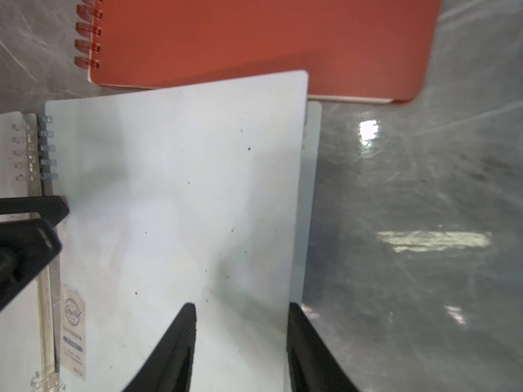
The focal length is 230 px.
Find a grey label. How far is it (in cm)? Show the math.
Pixel: (72, 331)
Edges: (73, 288), (73, 374)
Size in the image = 374 − 288 = 86 px
Actual size ≈ 7.1 cm
Distance from the camera = focal length × actual size / size in the image = 230 × 7.1 / 86 = 19.0 cm
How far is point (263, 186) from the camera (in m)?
0.11
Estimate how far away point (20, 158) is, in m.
0.19
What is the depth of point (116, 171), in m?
0.14
